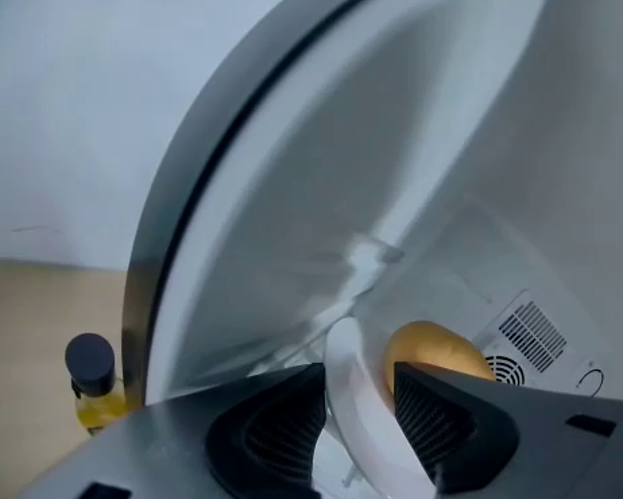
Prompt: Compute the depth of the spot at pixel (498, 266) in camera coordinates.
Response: The spot at pixel (498, 266) sits about 0.147 m away.

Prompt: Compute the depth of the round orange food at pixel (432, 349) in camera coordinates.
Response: The round orange food at pixel (432, 349) sits about 0.090 m away.

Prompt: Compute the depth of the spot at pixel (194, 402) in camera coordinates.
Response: The spot at pixel (194, 402) sits about 0.053 m away.

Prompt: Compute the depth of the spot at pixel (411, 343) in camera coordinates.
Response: The spot at pixel (411, 343) sits about 0.097 m away.

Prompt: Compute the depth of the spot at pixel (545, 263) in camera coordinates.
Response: The spot at pixel (545, 263) sits about 0.117 m away.

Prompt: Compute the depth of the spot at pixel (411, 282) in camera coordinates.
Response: The spot at pixel (411, 282) sits about 0.193 m away.

